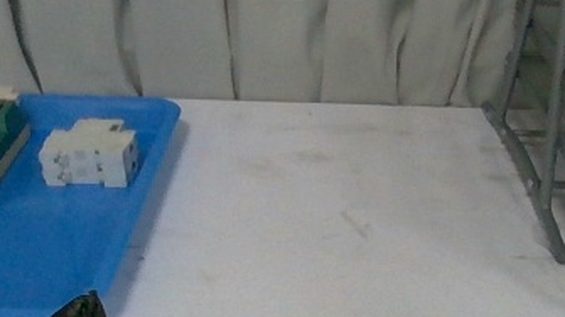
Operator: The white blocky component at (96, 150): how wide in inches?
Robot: Something like 3.3 inches.
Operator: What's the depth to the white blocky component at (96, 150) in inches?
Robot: Approximately 23.4 inches.
